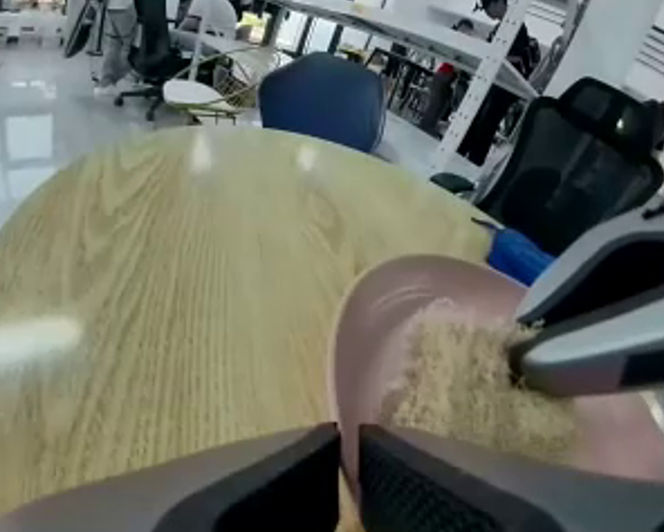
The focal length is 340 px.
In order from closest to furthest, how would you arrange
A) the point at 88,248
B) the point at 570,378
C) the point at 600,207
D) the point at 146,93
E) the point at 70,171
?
the point at 570,378, the point at 88,248, the point at 70,171, the point at 600,207, the point at 146,93

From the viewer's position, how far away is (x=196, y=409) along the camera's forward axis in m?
0.13

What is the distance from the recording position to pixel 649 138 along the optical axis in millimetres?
804

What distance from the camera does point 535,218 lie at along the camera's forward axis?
3.623ft

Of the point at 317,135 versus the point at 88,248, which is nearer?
the point at 88,248

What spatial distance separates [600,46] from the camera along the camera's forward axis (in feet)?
3.01

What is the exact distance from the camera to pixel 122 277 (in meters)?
0.17

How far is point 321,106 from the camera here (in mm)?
1045

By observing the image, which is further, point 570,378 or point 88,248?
point 88,248

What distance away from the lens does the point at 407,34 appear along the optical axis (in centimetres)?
107.8

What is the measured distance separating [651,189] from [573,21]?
0.72 meters

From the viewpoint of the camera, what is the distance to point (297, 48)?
19.614 feet

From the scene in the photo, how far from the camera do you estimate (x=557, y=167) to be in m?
1.03

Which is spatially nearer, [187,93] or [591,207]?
[591,207]

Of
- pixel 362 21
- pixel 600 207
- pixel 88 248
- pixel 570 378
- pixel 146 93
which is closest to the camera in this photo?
pixel 570 378

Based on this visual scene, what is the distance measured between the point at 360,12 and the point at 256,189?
3.922 feet

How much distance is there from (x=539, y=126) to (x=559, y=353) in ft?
4.12

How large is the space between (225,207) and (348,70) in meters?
1.00

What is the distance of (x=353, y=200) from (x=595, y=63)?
132.1cm

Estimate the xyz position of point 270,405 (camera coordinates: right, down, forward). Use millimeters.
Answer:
(-28, 63, 147)

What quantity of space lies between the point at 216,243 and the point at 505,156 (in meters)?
1.29

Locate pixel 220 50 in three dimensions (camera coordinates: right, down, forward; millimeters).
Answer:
(-663, -1270, 1756)

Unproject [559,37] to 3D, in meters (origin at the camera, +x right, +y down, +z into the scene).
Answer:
(0.915, -0.925, 1.050)
